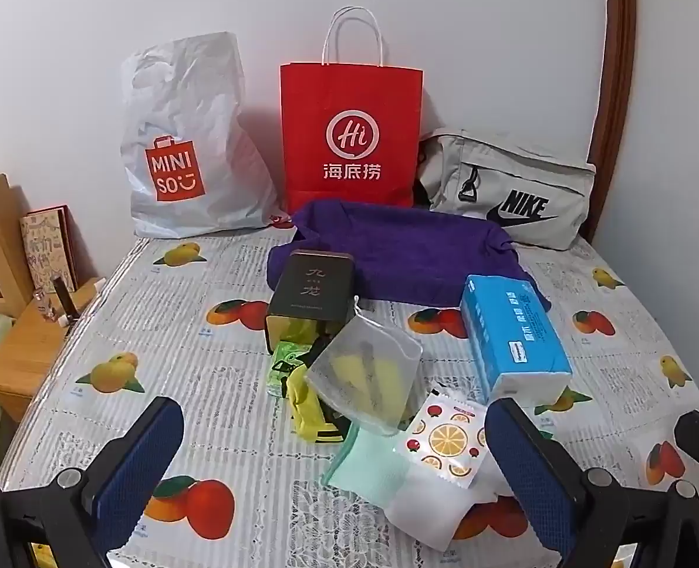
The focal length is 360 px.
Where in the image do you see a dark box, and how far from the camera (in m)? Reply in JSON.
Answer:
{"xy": [311, 289], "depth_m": 0.370}

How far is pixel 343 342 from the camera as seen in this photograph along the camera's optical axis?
32.7 centimetres

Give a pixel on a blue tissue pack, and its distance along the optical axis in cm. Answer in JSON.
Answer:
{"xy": [513, 339], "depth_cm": 33.1}

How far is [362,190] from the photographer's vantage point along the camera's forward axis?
0.613 m

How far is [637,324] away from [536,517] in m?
0.569

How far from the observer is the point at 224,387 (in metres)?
0.338

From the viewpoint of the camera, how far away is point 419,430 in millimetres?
256

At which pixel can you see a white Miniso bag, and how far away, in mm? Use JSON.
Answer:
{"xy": [182, 148], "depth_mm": 448}

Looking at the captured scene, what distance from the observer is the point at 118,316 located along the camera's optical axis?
1.321ft

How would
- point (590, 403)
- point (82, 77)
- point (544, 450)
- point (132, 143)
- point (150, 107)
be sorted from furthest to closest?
point (82, 77) → point (132, 143) → point (150, 107) → point (590, 403) → point (544, 450)

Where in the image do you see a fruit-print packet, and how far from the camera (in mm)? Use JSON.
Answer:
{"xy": [443, 442], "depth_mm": 243}

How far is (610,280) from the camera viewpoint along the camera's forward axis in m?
0.546

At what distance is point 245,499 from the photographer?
0.800ft

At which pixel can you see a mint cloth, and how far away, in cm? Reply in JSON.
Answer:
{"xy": [370, 462], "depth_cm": 27.0}

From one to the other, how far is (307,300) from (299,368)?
0.251ft

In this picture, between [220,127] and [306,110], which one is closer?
[220,127]

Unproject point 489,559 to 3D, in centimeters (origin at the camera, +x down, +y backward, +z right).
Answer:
(21.3, -20.5, 11.3)

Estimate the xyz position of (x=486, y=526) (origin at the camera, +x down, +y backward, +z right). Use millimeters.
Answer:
(195, -230, 115)

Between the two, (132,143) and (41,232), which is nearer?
(132,143)

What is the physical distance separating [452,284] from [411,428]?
8.94 inches

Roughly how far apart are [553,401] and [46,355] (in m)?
0.867

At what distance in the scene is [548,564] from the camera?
0.631ft

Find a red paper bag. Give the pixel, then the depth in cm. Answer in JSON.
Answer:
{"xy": [349, 137], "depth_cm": 55.4}
